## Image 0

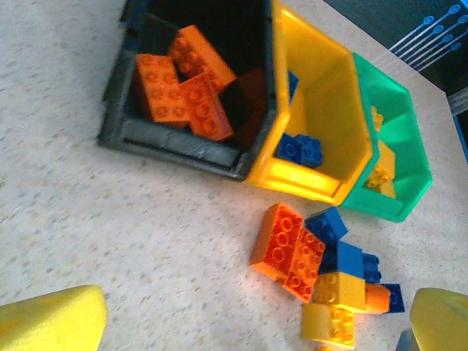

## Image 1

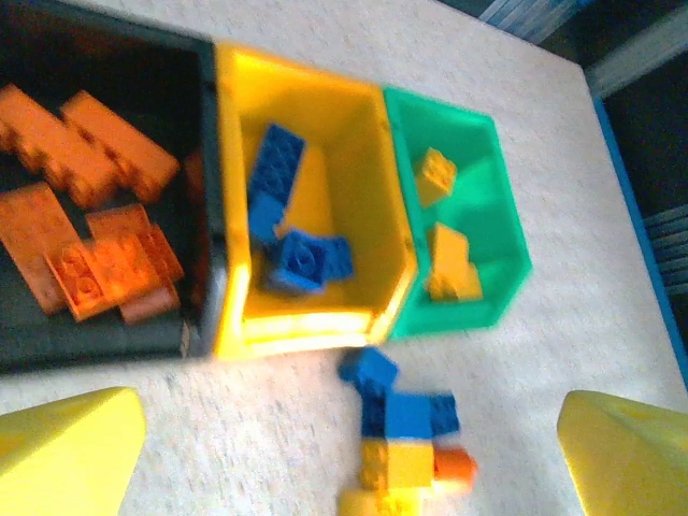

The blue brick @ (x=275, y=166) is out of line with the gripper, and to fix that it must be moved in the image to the right.
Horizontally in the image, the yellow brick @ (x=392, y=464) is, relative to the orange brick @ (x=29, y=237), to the right.
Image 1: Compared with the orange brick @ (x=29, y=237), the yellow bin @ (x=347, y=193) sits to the right in the photo.
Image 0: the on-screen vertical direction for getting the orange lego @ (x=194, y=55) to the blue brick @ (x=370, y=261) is down
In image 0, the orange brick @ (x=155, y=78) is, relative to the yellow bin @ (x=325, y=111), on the left.
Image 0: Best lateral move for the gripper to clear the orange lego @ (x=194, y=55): right.
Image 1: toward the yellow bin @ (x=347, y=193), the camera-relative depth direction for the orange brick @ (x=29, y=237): farther
